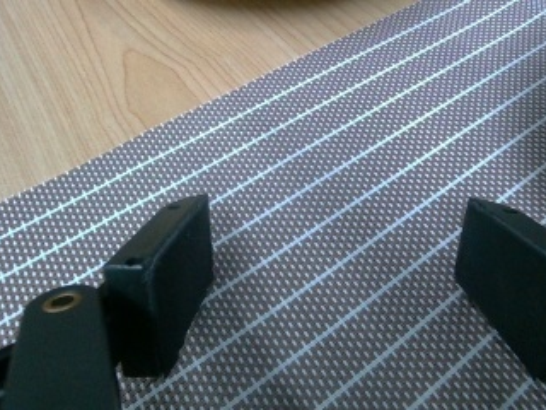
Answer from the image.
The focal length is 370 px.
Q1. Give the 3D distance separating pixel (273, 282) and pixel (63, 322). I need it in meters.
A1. approx. 0.054 meters

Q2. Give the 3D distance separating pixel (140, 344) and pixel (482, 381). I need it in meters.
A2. approx. 0.080 meters

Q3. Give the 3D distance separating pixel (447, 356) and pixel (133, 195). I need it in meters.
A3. approx. 0.101 meters

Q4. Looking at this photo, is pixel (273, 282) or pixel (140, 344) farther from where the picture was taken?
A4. pixel (273, 282)

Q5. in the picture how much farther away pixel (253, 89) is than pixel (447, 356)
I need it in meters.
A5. approx. 0.048 meters

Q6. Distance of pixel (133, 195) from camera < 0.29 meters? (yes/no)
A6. yes

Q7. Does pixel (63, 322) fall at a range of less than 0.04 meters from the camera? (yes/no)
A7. no

